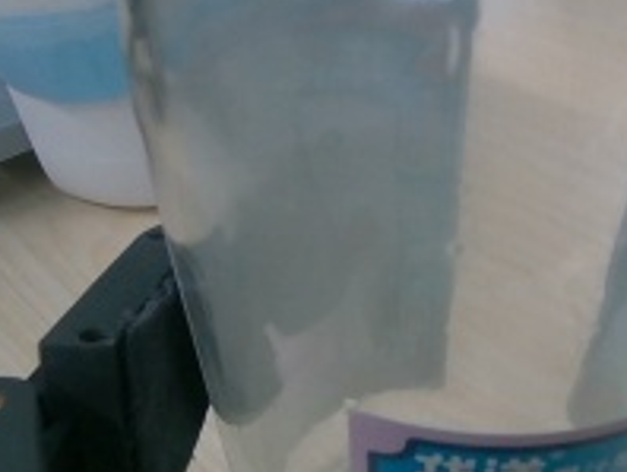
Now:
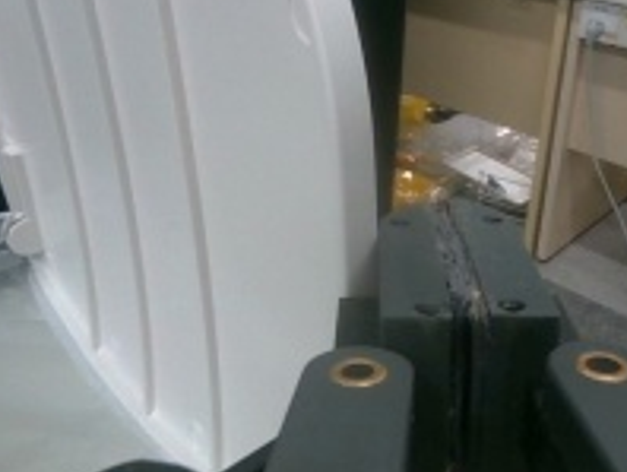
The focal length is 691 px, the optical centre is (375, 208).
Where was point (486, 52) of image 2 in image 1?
out of view
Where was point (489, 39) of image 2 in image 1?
out of view
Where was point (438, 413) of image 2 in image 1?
on the gripper
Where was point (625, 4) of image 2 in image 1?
out of view
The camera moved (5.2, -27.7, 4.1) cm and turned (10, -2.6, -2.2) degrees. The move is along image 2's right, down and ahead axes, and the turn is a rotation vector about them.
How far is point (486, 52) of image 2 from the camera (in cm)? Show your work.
Same point in image 1: out of view, so can't triangulate
Estimated depth ~ 163.0 cm
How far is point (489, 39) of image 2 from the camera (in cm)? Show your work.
Same point in image 1: out of view, so can't triangulate
Estimated depth ~ 160.2 cm
